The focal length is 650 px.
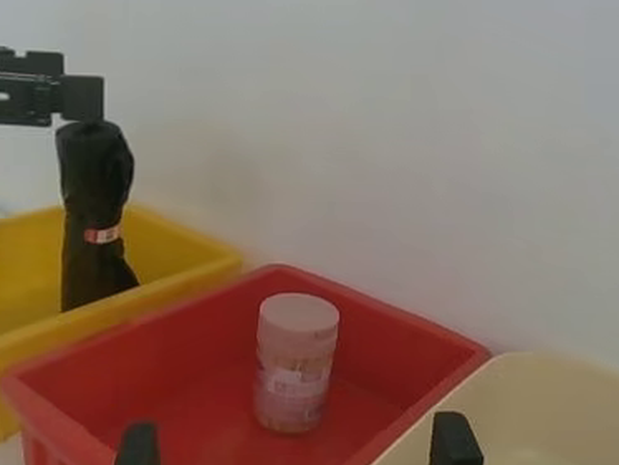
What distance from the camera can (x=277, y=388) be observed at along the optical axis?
0.40 m

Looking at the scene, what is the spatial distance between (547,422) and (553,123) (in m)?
0.18

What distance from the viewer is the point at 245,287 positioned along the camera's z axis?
18.70 inches

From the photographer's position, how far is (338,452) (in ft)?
1.31

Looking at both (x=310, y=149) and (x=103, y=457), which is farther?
(x=310, y=149)

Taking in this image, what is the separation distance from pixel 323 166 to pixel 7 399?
0.891 ft

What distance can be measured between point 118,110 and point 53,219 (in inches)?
4.55

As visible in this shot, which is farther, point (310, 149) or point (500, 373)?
point (310, 149)

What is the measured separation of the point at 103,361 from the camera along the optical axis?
0.38 metres

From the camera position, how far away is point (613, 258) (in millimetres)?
380

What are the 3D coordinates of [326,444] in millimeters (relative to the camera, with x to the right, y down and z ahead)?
(11, 136, 407)

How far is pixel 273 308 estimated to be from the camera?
0.40 meters

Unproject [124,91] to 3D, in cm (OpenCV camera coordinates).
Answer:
(-16.2, -12.2, 57.4)

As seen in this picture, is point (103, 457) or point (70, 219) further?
point (70, 219)

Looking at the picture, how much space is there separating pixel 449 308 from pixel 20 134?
1.546 feet

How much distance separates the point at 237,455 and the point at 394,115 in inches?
9.56

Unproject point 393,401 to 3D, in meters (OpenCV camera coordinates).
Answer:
(0.059, 0.119, 0.453)

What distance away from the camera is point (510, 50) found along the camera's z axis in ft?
1.27

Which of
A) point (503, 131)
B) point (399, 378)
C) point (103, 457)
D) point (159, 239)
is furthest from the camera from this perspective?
point (159, 239)

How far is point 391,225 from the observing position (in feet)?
1.52

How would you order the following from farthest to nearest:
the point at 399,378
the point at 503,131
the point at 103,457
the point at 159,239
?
the point at 159,239, the point at 399,378, the point at 503,131, the point at 103,457

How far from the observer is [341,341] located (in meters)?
0.47

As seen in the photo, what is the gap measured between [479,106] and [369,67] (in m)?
0.08
